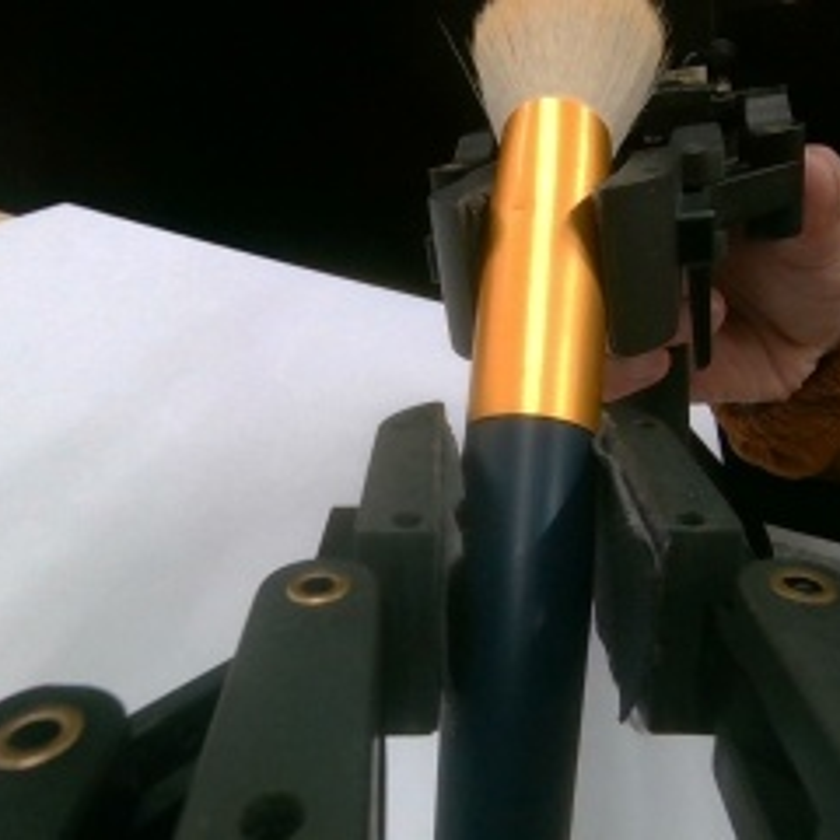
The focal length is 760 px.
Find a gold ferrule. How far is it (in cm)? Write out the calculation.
Pixel: (540, 306)
Opposite edges: (488, 257), (592, 265)
Span in pixels = √((592 - 488)² + (265 - 257)²) = 104 px
Actual span ≈ 1.3 cm
Depth = focal length × actual span / span in pixels = 760 × 1.3 / 104 = 9.5 cm
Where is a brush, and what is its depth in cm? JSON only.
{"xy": [565, 54], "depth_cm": 10.1}
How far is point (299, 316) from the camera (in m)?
0.478
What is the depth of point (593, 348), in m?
0.090
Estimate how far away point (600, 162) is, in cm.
10.2
